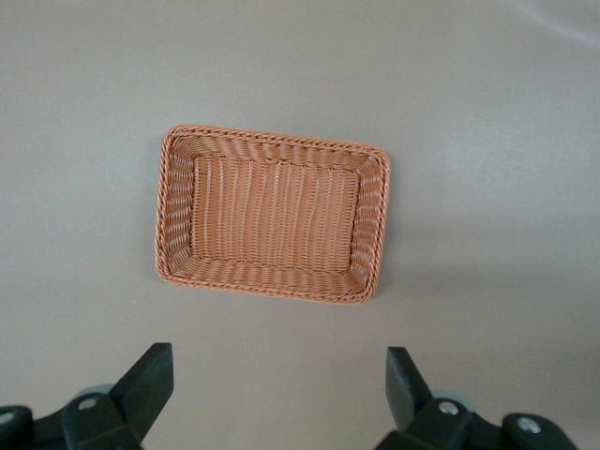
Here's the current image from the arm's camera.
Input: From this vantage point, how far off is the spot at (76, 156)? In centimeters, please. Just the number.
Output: 59.9
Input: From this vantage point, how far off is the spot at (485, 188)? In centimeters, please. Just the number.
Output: 60.7
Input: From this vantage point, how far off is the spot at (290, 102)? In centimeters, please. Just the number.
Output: 59.1
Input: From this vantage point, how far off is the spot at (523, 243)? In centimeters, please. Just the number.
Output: 61.6
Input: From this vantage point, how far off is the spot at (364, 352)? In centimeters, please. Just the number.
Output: 63.4
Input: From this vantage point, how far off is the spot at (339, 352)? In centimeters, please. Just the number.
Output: 63.4
